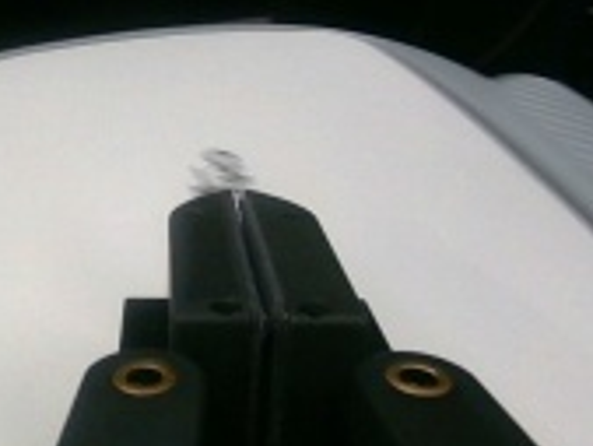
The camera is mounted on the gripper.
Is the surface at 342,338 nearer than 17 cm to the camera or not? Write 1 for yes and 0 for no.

1

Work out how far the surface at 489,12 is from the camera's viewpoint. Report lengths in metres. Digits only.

1.559

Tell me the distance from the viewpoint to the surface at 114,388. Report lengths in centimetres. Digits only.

6.8

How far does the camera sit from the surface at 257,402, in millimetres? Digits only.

83

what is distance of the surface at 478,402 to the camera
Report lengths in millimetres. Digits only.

71

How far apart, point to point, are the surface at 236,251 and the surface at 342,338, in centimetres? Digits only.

2.0

